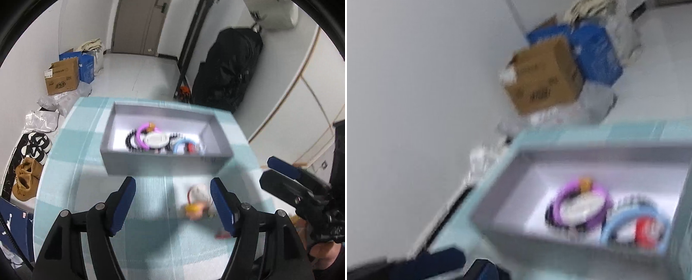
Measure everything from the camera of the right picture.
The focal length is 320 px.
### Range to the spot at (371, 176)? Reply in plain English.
I'd estimate 0.978 m.

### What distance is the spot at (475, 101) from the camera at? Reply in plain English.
The depth is 1.258 m.

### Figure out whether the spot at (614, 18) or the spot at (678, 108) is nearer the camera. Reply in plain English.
the spot at (678, 108)

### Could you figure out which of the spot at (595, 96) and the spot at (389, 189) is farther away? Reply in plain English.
I think the spot at (595, 96).

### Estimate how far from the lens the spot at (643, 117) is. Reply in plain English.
The spot at (643, 117) sits about 1.110 m away.

